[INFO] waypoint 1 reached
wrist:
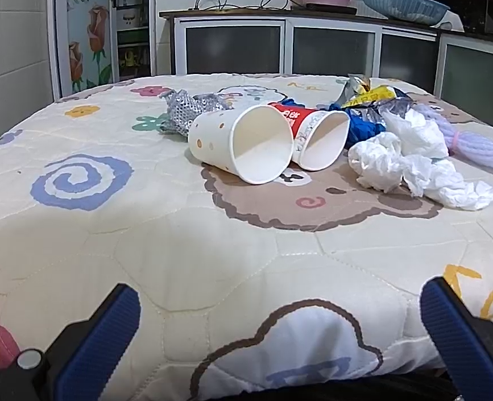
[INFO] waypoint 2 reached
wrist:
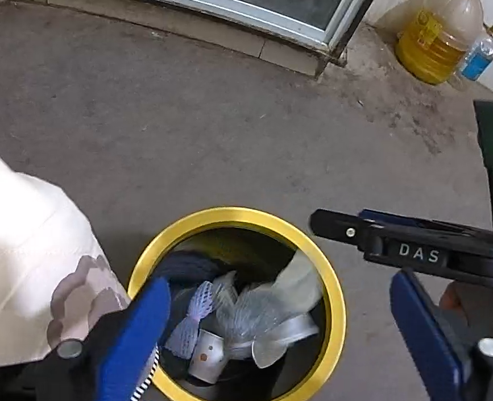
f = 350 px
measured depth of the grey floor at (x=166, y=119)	33.2 inches.
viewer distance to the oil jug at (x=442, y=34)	42.0 inches.
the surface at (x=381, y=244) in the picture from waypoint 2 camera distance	6.7 inches.
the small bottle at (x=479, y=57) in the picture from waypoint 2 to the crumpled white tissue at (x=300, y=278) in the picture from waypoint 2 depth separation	26.9 inches.
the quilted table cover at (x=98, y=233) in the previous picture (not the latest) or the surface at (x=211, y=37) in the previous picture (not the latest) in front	The quilted table cover at (x=98, y=233) in the previous picture (not the latest).
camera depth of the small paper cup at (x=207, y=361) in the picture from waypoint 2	20.9 inches.
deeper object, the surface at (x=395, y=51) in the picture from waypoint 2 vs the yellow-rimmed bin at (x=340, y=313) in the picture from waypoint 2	The surface at (x=395, y=51) in the picture from waypoint 2.
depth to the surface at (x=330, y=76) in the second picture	42.7 inches.
